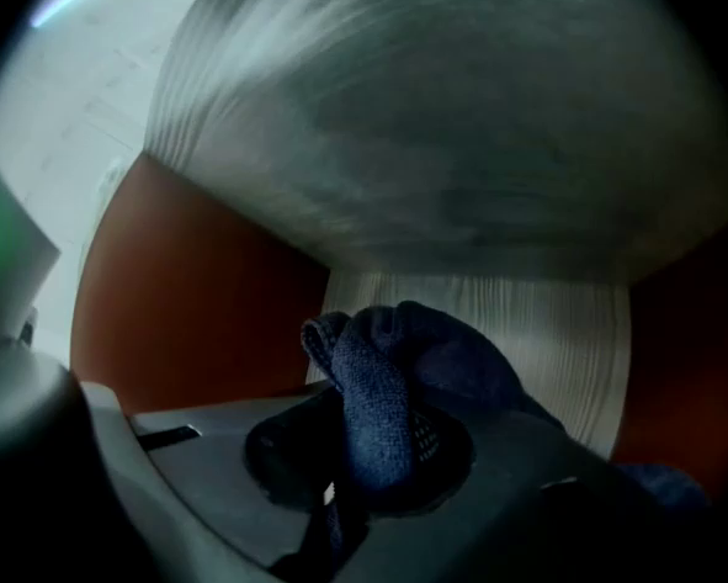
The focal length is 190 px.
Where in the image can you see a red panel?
(184, 295)

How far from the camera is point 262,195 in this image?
0.067 metres

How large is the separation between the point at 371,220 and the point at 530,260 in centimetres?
7.7

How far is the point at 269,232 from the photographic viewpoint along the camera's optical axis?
9.5cm

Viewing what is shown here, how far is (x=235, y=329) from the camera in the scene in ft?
0.270

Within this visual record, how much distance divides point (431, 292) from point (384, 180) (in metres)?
0.071

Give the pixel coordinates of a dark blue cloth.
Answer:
(388, 387)

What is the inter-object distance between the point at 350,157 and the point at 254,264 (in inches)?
2.88

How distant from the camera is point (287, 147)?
4.4 cm

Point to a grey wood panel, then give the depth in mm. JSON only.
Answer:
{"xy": [468, 181], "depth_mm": 44}

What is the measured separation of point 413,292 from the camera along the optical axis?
109 millimetres

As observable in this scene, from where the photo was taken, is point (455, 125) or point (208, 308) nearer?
point (455, 125)

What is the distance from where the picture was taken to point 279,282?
104 mm

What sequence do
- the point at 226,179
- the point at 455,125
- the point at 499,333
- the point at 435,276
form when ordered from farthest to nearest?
1. the point at 435,276
2. the point at 499,333
3. the point at 226,179
4. the point at 455,125

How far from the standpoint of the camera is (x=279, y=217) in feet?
0.268

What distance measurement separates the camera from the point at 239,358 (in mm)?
84

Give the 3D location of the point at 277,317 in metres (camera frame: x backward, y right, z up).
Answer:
(-0.105, -0.051, -0.016)

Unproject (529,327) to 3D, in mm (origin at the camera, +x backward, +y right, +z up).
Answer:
(-75, 84, -19)

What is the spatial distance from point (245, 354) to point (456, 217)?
0.116 m

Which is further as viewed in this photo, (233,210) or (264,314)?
(264,314)
